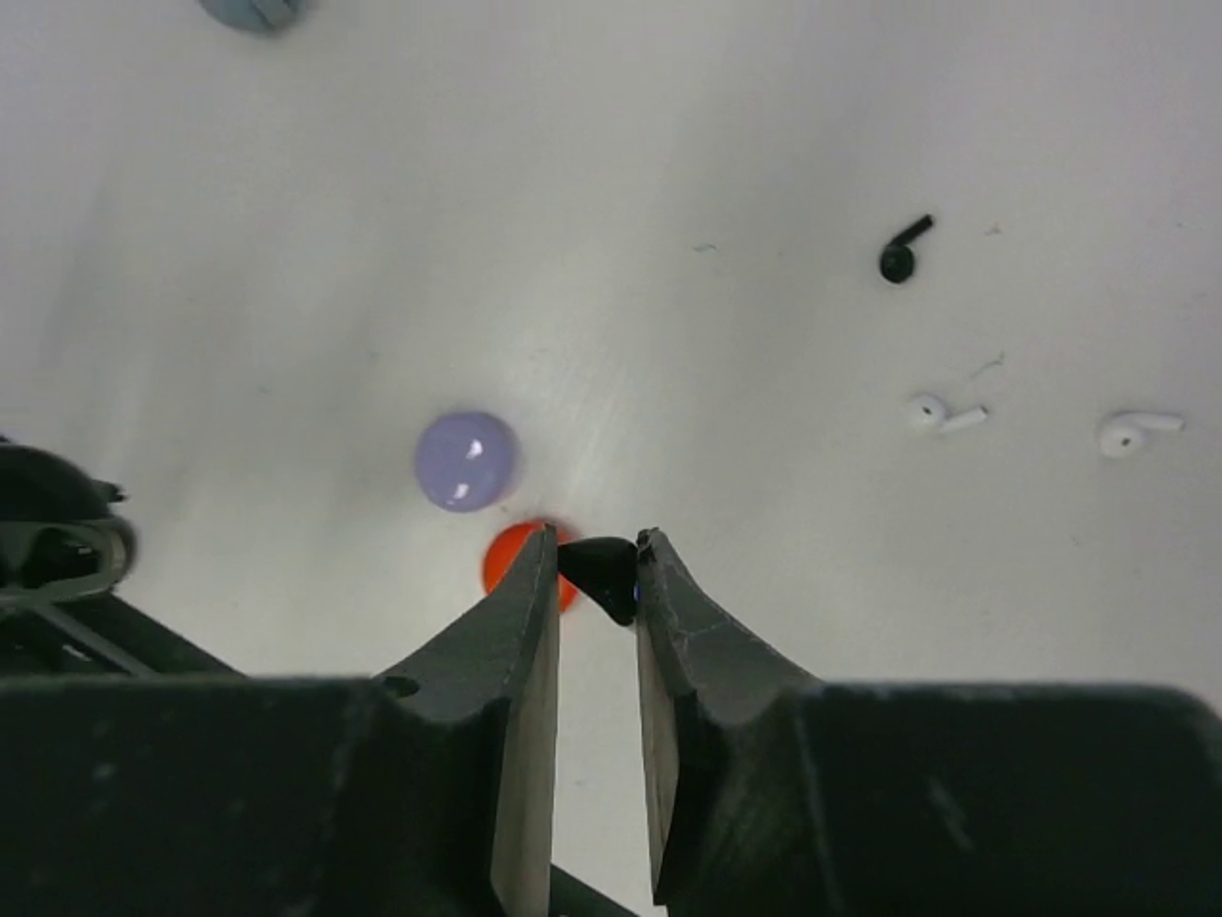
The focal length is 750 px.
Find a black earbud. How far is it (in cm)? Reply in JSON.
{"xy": [898, 262], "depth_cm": 32.5}
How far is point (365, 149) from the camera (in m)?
0.384
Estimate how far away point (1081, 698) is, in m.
0.034
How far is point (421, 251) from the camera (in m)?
0.379
